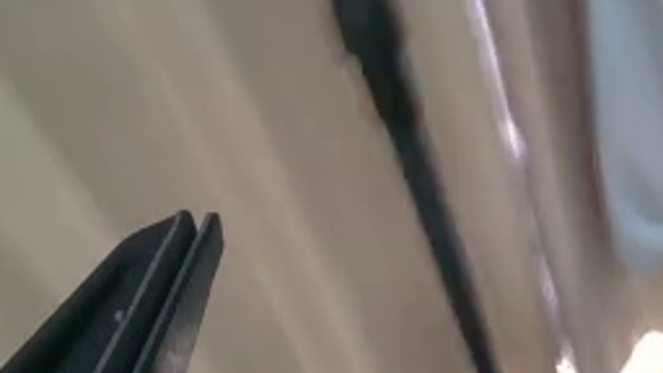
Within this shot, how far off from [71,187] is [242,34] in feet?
0.593

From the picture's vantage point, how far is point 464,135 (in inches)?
26.95

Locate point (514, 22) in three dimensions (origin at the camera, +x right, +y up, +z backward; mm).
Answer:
(135, 120, -614)

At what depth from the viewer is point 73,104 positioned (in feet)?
2.088

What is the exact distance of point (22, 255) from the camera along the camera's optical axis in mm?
713

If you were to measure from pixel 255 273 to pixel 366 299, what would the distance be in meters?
0.109

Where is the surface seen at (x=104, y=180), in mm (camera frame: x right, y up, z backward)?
(-169, 3, -678)

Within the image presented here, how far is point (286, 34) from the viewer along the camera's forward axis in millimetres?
630

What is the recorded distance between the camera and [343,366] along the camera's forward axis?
0.838m

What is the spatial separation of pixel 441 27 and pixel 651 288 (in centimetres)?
39.8

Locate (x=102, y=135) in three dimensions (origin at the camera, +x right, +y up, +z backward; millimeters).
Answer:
(-164, 35, -654)

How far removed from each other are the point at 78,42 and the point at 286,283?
271 mm

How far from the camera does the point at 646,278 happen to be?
32.09 inches

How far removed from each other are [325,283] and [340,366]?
4.61 inches

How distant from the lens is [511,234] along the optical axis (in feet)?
2.469

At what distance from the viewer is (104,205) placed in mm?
692

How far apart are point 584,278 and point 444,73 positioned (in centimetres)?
27.8

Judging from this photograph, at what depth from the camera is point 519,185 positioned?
2.349ft
